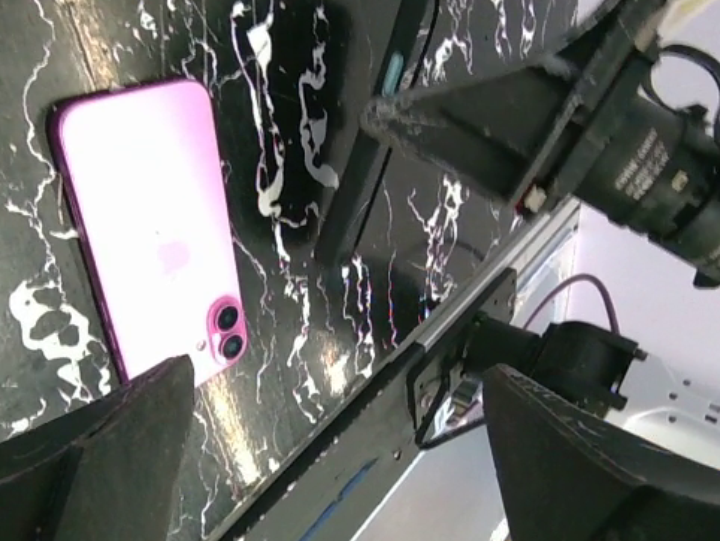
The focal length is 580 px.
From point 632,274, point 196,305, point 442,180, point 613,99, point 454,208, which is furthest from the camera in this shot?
point 632,274

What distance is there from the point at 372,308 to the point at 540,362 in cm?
17.0

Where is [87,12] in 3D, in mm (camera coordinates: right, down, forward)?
(-99, -94, 212)

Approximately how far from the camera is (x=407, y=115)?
0.869 ft

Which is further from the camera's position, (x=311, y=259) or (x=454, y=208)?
(x=454, y=208)

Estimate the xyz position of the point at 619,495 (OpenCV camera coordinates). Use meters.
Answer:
(0.035, 0.030, 0.077)

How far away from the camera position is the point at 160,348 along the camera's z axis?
269 mm

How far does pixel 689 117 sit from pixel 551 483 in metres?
0.228

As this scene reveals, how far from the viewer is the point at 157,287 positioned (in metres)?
0.259

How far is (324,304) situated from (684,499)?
0.319 metres

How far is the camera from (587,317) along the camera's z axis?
0.853 m

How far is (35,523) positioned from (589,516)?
77mm

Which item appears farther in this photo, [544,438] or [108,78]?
[108,78]

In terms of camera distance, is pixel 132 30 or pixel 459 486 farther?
pixel 459 486

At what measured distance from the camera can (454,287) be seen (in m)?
0.530

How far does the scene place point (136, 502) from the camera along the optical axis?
0.337ft

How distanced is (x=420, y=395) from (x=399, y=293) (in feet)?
0.361

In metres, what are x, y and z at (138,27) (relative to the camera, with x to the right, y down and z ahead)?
(-0.087, -0.095, 0.229)

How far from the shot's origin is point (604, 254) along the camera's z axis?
2.610ft

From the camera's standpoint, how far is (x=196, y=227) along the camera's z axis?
269 mm

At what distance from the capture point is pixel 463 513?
28.49 inches

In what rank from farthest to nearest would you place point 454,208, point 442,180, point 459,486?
point 459,486
point 454,208
point 442,180

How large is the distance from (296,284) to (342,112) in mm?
104
